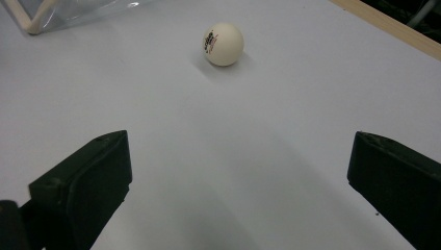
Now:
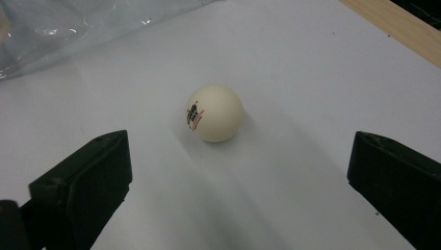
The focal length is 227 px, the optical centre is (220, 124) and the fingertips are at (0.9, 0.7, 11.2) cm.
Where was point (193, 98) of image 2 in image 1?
[210, 28]
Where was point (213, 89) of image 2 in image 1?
[223, 23]
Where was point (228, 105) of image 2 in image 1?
[234, 33]
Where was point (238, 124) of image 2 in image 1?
[239, 56]
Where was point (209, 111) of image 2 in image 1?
[221, 36]
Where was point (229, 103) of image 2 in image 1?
[235, 32]
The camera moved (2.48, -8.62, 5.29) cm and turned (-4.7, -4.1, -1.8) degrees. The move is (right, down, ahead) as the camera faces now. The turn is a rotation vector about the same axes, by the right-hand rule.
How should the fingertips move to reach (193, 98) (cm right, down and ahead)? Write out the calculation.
Same point in image 1: (210, 28)
Lens distortion: small
With the camera's turn undone = (210, 28) rotated by (4.7, 4.1, 1.8) degrees = (230, 5)
Disparity in y = 5 - 98 = -93 px
Pixels from centre = 5 - 124 = -119 px
Depth = (focal length * move down - pixels from centre * move ahead) / disparity = (227 * (-8.62) - (-119) * 5.29) / (-93) = (-1956.74 - (-629.51)) / (-93) = -1327.23 / (-93) = 14.3 cm
Right of the camera = (x - centre x) * depth / focal length = (193 - 220) * 14.3 / 227 = -1.7 cm
Down from the camera = (y - centre y) * depth / focal length = (98 - 124) * 14.3 / 227 = -1.6 cm
Offset = (right, down, depth) - fingertips = (-1.7, -1.6, 14.3) - (0.9, 0.7, 11.2) = (-2.6, -2.3, 3.1) cm
Between the fingers? no
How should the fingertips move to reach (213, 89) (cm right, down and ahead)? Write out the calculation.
Same point in image 1: (223, 23)
Lens distortion: small
With the camera's turn undone = (223, 23) rotated by (4.7, 4.1, 1.8) degrees = (243, 0)
Disparity in y = 0 - 89 = -89 px
Pixels from centre = 0 - 124 = -124 px
Depth = (focal length * move down - pixels from centre * move ahead) / disparity = (227 * (-8.62) - (-124) * 5.29) / (-89) = (-1956.74 - (-655.96)) / (-89) = -1300.78 / (-89) = 14.6 cm
Right of the camera = (x - centre x) * depth / focal length = (213 - 220) * 14.6 / 227 = -0.5 cm
Down from the camera = (y - centre y) * depth / focal length = (89 - 124) * 14.6 / 227 = -2.3 cm
Offset = (right, down, depth) - fingertips = (-0.5, -2.3, 14.6) - (0.9, 0.7, 11.2) = (-1.4, -3.0, 3.4) cm
Between the fingers? no
